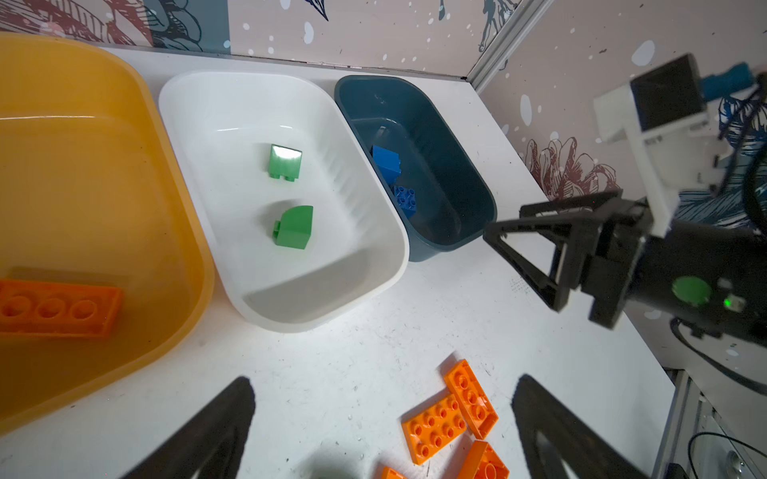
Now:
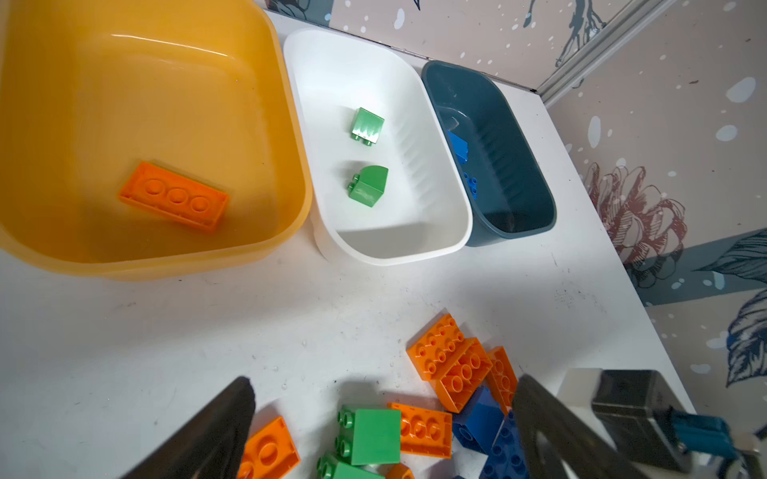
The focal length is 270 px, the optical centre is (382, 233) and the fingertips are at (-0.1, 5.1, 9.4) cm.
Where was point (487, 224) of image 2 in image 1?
[425, 242]
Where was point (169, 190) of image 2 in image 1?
[38, 304]
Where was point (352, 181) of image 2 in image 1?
[275, 228]
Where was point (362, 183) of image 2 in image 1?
[285, 229]
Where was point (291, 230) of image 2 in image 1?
[196, 316]
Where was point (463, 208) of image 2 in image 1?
[398, 231]
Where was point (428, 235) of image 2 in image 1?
[371, 262]
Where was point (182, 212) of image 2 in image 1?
[60, 326]
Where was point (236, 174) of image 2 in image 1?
[131, 255]
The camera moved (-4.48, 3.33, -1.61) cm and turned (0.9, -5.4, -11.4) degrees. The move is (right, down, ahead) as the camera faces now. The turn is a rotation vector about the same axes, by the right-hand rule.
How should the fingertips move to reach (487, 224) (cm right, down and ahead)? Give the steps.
Match in image 1: (425, 242)
Lens distortion: small
Without the rotation = (425, 242) rotated by (-0.9, 5.4, 11.4) degrees = (448, 257)
Shift in x = 448 - 487 = -39 px
Pixels from centre = 448 - 382 = 66 px
Depth = (focal length * move right - pixels from centre * move ahead) / shift = (270 * (-4.48) - 66 * (-1.61)) / (-39) = (-1209.6 - (-106.26)) / (-39) = -1103.34 / (-39) = 28.3 cm
Right of the camera = (x - centre x) * depth / focal length = (487 - 382) * 28.3 / 270 = 11.0 cm
Down from the camera = (y - centre y) * depth / focal length = (224 - 233) * 28.3 / 270 = -0.9 cm
From the fingertips = (right, down, depth) - fingertips = (11.0, -0.9, 28.3) - (-0.1, 5.1, 9.4) = (11.1, -6.0, 18.9) cm
If I closed now, would that point be between the fingertips? no
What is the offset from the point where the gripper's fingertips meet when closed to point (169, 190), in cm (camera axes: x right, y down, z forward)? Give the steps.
Match in image 1: (38, 304)
Lens distortion: small
Without the rotation = (38, 304) rotated by (-0.9, 5.4, 11.4) degrees = (91, 241)
Shift in x = 91 - 169 = -78 px
Pixels from centre = 91 - 382 = -291 px
Depth = (focal length * move right - pixels from centre * move ahead) / shift = (270 * (-4.48) - (-291) * (-1.61)) / (-78) = (-1209.6 - 468.51) / (-78) = -1678.11 / (-78) = 21.5 cm
Right of the camera ≈ -17.0 cm
Down from the camera ≈ -3.2 cm
From the fingertips = (right, down, depth) - fingertips = (-17.0, -3.2, 21.5) - (-0.1, 5.1, 9.4) = (-16.9, -8.3, 12.1) cm
If I closed now, would that point be between the fingertips? no
